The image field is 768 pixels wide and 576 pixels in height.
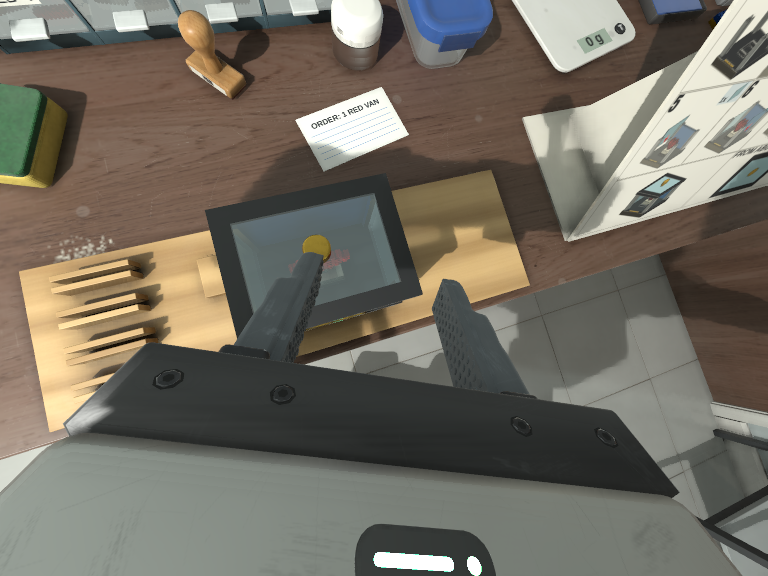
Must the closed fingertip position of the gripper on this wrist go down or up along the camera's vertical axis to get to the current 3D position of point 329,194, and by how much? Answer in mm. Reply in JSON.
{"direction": "up", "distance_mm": 79}

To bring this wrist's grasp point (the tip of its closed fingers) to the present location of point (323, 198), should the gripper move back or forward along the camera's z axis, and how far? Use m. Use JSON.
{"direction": "forward", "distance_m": 0.099}

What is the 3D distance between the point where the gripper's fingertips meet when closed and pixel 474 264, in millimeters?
255

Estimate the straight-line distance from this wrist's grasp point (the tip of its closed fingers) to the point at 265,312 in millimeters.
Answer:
69

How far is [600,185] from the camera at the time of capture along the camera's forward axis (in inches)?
16.61

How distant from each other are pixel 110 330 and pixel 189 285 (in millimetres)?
87

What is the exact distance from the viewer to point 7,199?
312 mm

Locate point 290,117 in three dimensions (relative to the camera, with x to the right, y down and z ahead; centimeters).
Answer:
(-11.9, -21.8, 37.2)

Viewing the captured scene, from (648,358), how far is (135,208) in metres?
1.78

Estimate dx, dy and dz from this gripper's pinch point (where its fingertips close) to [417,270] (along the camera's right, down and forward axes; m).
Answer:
(0.044, -0.019, 0.211)

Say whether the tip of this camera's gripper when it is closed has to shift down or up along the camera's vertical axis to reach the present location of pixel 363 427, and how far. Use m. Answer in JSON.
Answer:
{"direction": "down", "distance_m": 0.029}

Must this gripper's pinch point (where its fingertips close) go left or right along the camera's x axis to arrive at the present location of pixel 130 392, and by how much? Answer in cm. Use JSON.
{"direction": "left", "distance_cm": 4.2}

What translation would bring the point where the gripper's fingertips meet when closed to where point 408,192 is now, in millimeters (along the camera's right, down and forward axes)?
(33, -120, 223)

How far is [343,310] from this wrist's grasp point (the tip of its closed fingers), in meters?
0.10

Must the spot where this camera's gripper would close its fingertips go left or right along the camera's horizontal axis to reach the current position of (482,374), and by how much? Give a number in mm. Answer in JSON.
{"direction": "right", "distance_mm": 34}

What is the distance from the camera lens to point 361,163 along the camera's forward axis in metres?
0.38

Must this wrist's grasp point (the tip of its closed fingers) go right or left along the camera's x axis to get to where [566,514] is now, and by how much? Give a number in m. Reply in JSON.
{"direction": "right", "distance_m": 0.032}

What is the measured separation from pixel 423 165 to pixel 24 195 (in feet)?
1.49

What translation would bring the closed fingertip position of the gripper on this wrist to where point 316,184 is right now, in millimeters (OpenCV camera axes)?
(-83, -127, 214)

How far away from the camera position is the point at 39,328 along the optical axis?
294mm
